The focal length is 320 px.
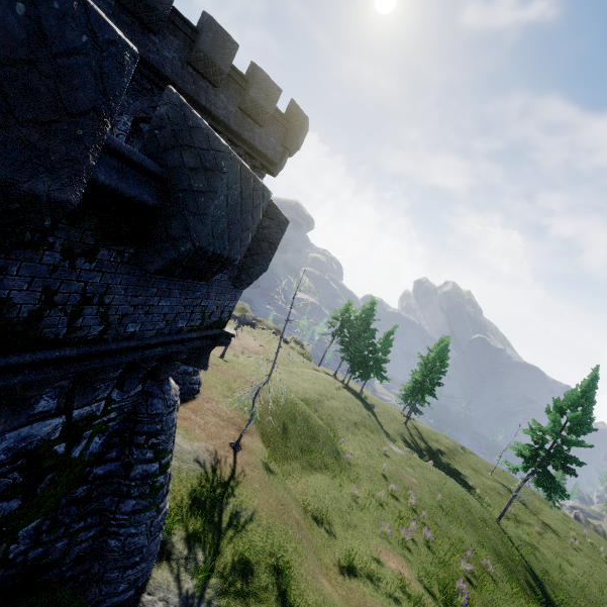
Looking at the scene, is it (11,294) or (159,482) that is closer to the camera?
(11,294)

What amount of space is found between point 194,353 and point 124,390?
1.95 metres

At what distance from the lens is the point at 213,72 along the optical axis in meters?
12.7

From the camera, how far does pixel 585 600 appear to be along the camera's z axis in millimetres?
24361

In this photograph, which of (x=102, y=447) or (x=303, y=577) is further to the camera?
(x=303, y=577)

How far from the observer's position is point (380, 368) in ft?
139

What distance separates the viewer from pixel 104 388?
19.2 feet

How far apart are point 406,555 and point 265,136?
21.5m

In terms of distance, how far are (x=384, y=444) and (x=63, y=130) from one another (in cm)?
3101

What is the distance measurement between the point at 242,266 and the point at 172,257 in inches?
118

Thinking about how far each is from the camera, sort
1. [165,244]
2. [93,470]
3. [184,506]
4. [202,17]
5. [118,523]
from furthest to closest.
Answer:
[202,17]
[184,506]
[118,523]
[93,470]
[165,244]

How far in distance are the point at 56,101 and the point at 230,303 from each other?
18.8 ft

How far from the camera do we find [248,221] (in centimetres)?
504

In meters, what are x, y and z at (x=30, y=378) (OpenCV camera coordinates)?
(-3.20, 0.87, 3.87)

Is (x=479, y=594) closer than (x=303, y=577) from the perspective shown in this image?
No

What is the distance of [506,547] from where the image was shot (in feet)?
80.6

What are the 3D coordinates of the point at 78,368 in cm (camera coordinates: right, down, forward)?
(-306, 87, 446)

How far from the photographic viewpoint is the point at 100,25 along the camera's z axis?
6.88 feet

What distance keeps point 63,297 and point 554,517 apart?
5247 cm

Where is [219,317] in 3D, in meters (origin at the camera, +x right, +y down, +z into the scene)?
(-1.93, 0.32, 7.48)

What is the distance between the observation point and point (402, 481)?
24.4m

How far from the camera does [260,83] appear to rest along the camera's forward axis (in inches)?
545

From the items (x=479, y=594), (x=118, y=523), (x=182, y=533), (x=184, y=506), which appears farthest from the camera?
(x=479, y=594)
